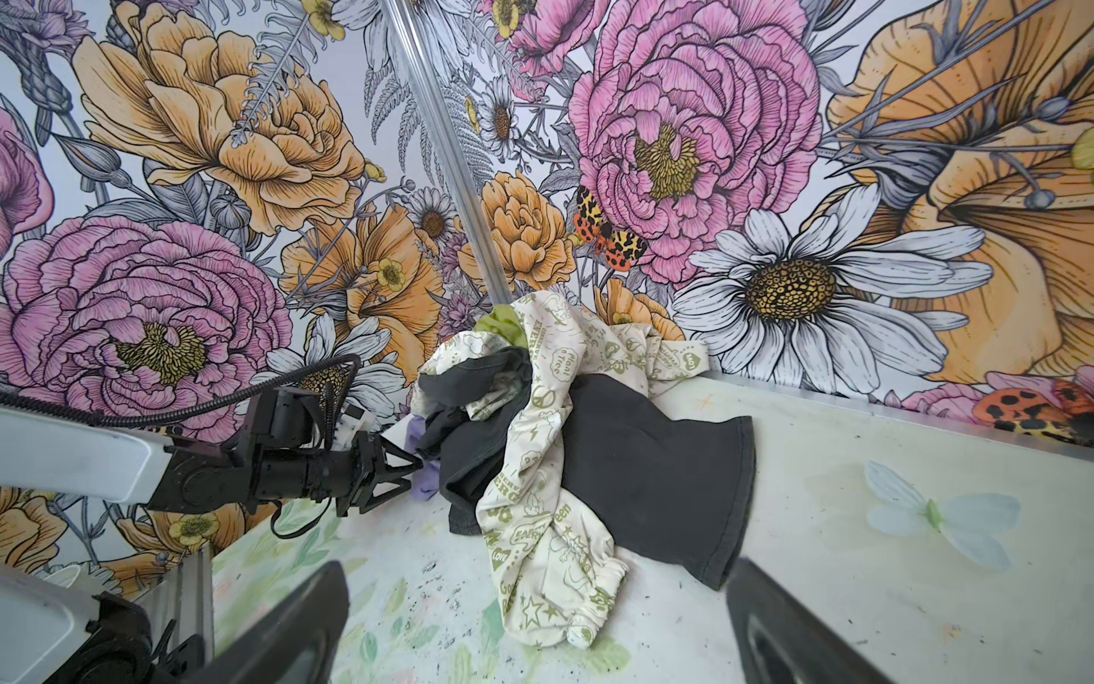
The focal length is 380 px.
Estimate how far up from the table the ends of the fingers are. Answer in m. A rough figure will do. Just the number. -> 0.29
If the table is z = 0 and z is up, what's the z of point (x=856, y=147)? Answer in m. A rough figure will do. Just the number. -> 0.27
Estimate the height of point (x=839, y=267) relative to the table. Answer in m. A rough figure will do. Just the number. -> 0.16
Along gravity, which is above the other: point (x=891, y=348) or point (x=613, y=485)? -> point (x=891, y=348)
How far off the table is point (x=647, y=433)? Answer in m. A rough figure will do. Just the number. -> 0.03
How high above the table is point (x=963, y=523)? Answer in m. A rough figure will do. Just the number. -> 0.00
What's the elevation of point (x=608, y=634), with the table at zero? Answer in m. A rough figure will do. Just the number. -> 0.00
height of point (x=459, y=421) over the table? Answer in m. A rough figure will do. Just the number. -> 0.09
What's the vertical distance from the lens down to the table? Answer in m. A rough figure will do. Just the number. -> 0.38
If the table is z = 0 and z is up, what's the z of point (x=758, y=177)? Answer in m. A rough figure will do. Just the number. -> 0.26
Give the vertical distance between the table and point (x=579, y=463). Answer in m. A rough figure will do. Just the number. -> 0.04
